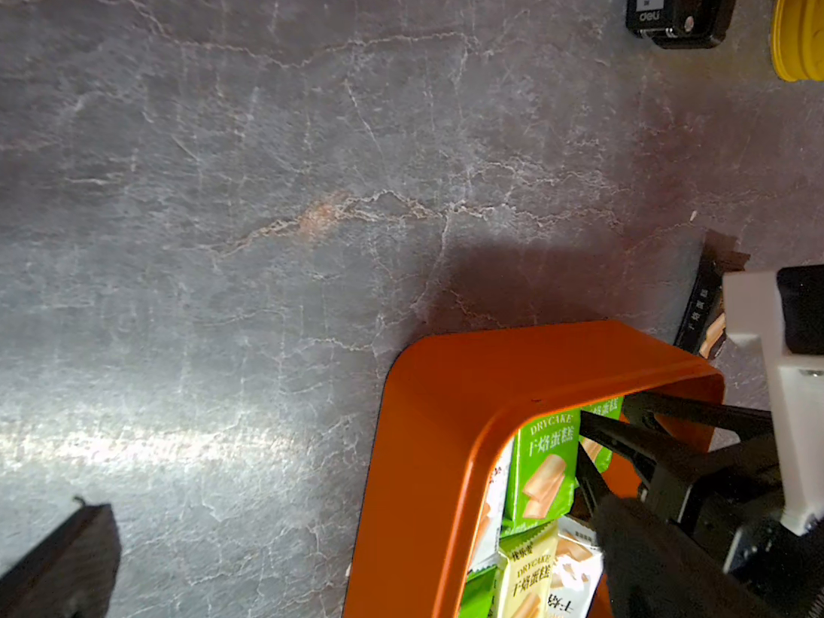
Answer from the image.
**Question:** You're trying to reach the orange storage box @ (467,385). Move left or right? Tell me briefly.
**Answer:** Easy: right.

**Question:** How far is the green packet @ (482,589) laterally from where the fingertips are? Give it in inches. Tell me briefly.
**Answer:** It comes to 2.3 in right.

**Question:** Looking through the gripper camera, what's the vertical distance between the gripper's aim line and the green packet @ (482,589)? Give it in inches. Tell me briefly.
**Answer:** Offset is 6.5 in down.

**Question:** how far do the fingers have to go forward to get to the orange storage box
Give it in inches. Tell me briefly.
**Answer:** Around 3.5 in forward.

**Question:** how far is the green packet @ (482,589) in front of gripper along the direction its pointing
Give it in inches. Tell me briefly.
**Answer:** 3.4 in or so.

